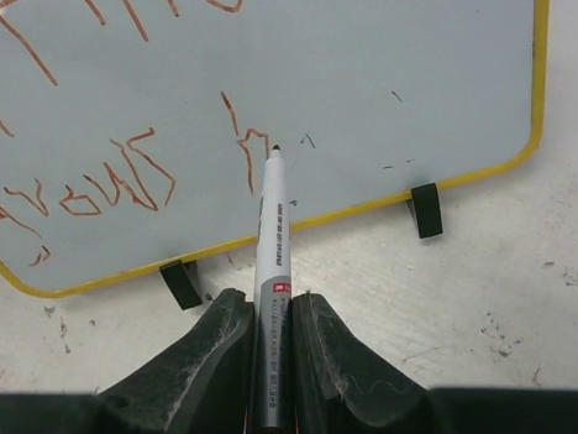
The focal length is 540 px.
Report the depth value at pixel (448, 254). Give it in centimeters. roughly 29.9 cm
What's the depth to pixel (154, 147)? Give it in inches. roughly 10.0 in
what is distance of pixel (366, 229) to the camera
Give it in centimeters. roughly 31.3 cm
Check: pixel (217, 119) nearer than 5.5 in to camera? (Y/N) N
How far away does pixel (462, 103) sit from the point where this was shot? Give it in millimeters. roughly 255 mm
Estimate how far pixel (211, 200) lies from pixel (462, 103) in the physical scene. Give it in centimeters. roughly 13.2 cm
